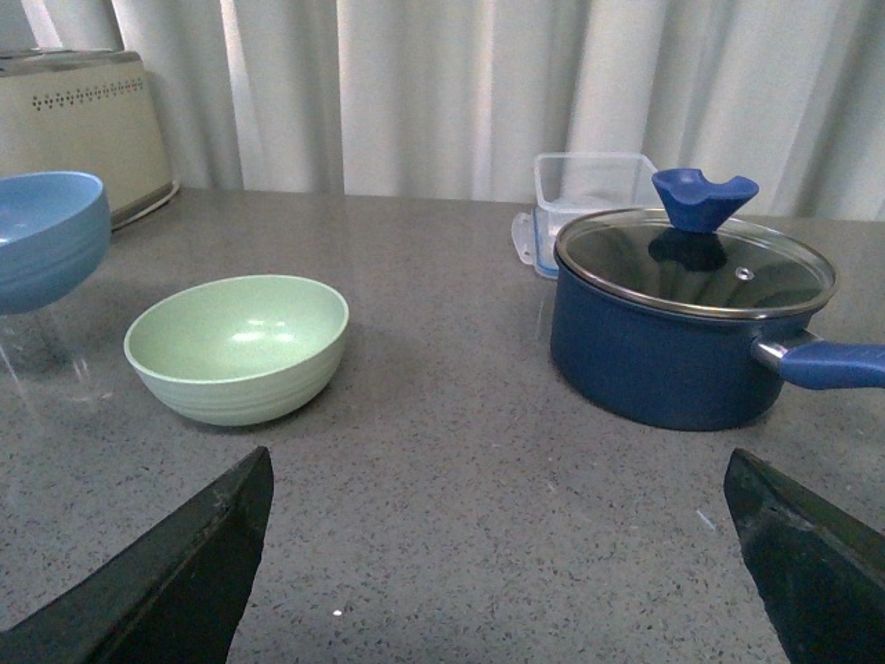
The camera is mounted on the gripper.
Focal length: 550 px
Poking the green bowl located at [238, 352] so it moves away from the image's vertical centre line: left or right side?
A. right
B. left
=> A. right
From the camera's view, which side of the dark blue saucepan, left or right, is nearer to the gripper?
A. right
B. left
=> B. left
Seen from the wrist camera, if the dark blue saucepan were carried over to a box held by the gripper, which way would the dark blue saucepan move, right or left?
A. left
B. right
=> A. left
